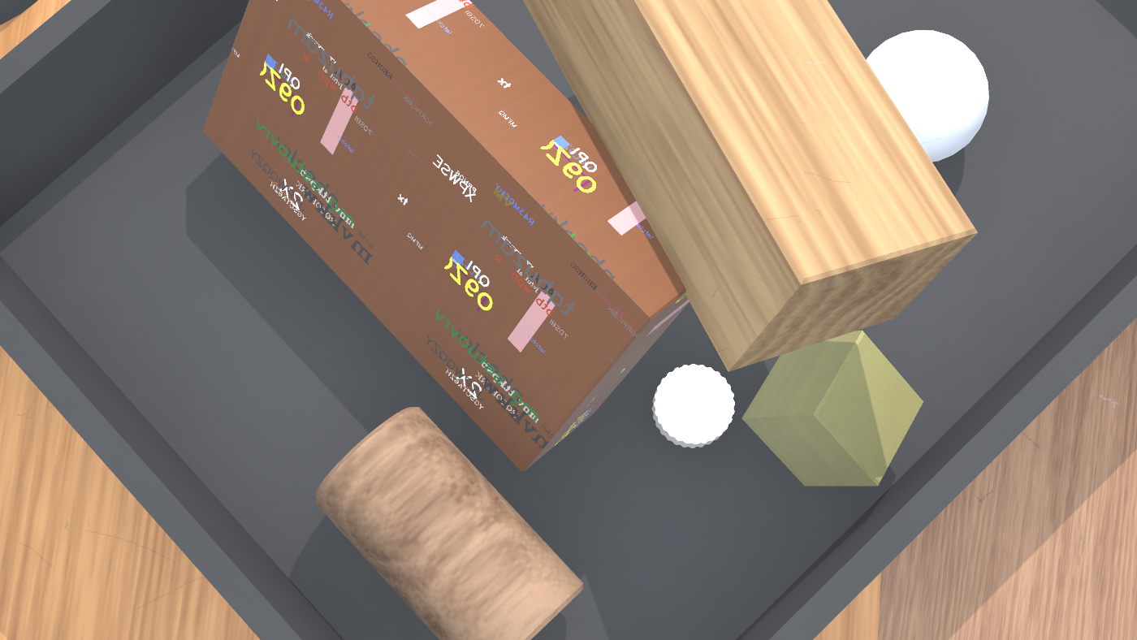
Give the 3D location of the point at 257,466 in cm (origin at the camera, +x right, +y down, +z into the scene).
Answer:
(-10.7, 5.1, 50.9)

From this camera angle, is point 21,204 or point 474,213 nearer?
point 474,213

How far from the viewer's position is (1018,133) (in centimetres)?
53.2

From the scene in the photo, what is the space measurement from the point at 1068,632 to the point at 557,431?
0.626 ft

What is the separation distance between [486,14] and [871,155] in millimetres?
184

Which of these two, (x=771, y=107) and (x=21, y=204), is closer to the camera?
(x=771, y=107)

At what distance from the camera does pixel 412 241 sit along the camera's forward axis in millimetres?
466

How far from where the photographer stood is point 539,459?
50.9cm

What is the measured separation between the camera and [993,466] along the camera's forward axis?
0.512 meters

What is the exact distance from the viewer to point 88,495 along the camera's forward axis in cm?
51.0

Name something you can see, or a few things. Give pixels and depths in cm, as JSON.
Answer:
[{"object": "cylinder", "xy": [444, 534], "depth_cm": 45.9}, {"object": "cube", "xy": [834, 412], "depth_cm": 46.1}]

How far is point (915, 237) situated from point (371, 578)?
22.0 centimetres

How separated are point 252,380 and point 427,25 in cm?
14.7

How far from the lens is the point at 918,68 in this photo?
1.606 feet

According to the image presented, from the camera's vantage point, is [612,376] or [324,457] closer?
[612,376]

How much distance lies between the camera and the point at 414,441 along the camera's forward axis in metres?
0.469

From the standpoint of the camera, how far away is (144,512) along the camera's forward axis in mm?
509

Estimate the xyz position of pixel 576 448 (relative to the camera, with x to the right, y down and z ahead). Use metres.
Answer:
(0.003, 0.045, 0.510)
